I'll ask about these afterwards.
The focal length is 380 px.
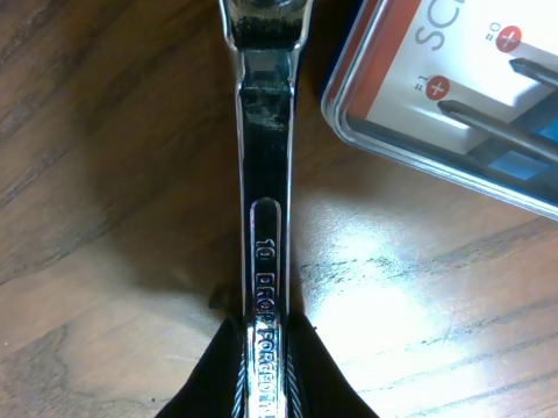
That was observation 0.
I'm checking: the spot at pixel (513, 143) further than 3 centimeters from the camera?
yes
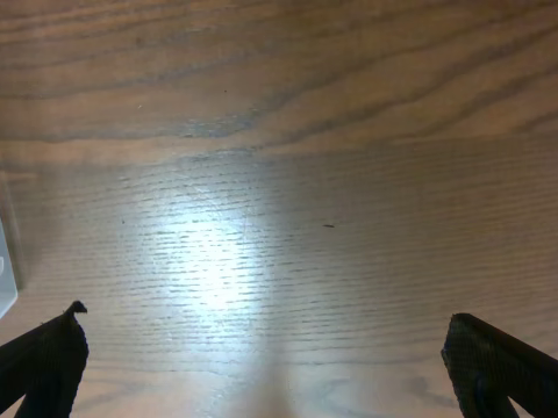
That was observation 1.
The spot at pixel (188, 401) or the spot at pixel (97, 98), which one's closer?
the spot at pixel (97, 98)
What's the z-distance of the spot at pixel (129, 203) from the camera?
about 23.5 centimeters
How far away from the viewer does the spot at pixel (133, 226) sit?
about 24.2 centimeters
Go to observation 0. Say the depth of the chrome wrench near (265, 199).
about 7.1 centimeters
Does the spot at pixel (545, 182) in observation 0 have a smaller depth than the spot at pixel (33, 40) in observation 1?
yes
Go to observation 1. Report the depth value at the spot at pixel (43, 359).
about 7.5 centimeters
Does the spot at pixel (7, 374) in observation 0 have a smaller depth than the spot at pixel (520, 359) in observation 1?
no
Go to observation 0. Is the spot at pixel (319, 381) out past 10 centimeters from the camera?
no
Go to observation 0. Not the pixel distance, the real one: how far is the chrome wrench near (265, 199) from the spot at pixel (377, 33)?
about 3.5 centimeters
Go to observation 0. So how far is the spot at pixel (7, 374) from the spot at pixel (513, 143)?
about 13.7 centimeters
